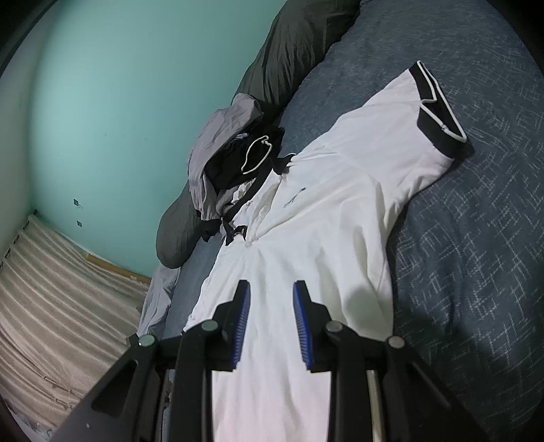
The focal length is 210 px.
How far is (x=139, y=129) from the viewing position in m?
0.962

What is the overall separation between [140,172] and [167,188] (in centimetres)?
22.7

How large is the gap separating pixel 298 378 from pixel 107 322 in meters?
2.099

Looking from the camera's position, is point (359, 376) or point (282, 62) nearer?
point (359, 376)

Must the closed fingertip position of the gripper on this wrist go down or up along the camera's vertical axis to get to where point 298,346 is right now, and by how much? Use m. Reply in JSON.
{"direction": "down", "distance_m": 0.066}

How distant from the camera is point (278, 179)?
377mm

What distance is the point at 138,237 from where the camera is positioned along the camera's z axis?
151.5cm

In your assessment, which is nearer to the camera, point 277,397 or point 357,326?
point 357,326

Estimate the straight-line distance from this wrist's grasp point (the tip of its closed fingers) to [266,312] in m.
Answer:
0.121

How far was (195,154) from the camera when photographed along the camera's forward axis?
693 millimetres

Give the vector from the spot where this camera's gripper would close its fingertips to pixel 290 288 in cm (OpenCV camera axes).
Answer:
(2.0, 2.3, 8.7)

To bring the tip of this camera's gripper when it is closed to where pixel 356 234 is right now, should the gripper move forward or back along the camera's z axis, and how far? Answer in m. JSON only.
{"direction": "forward", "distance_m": 0.037}

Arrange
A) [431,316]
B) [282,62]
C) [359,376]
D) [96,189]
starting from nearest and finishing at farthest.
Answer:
[359,376] < [431,316] < [282,62] < [96,189]

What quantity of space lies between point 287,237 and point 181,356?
0.725 ft

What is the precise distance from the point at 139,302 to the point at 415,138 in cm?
227.3

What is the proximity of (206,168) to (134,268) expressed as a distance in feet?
5.761

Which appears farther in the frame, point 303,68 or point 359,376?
point 303,68

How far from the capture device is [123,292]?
166.4cm

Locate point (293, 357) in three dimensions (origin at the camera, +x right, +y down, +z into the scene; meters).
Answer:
(0.020, 0.113, 0.165)

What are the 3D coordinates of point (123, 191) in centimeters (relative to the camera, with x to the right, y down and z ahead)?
(-107.4, -30.1, 122.5)

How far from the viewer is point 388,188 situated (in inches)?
5.96

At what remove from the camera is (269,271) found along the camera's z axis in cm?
27.4

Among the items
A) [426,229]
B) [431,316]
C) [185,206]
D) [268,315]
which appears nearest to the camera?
[431,316]

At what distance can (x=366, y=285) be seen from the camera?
0.135 m

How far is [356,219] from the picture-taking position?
6.78 inches

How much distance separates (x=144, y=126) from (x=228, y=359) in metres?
1.337

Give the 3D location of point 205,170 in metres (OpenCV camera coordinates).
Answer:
(-0.215, -0.202, 0.637)
